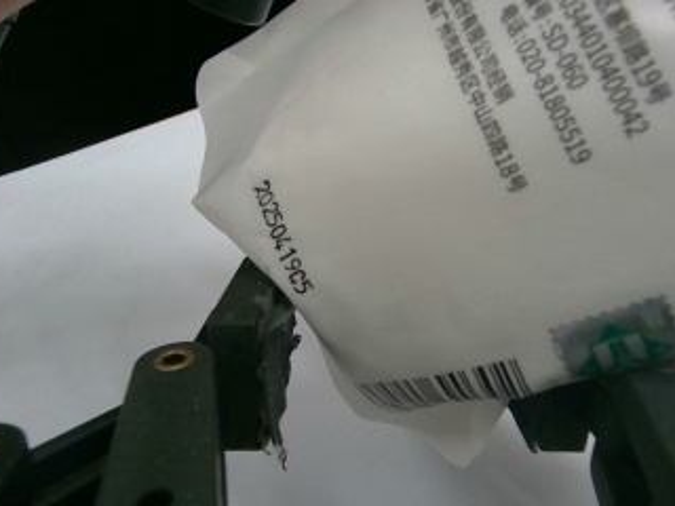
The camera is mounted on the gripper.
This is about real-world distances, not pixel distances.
spatial distance the spot at (511, 135) to the spot at (203, 279)	18.3 cm
closer to viewer the spot at (511, 135) vs the spot at (119, 334)	the spot at (511, 135)
the spot at (486, 169) depth estimate	6.5 cm
distance camera to the spot at (598, 165)	6.0 cm
the spot at (241, 319) vs the spot at (203, 279) farther	the spot at (203, 279)
est. distance the spot at (241, 319) to the spot at (553, 317)	4.9 cm
the spot at (553, 317) camera range	6.7 cm
estimated 3D distance, the spot at (486, 169) to the spot at (598, 165)	1.4 cm
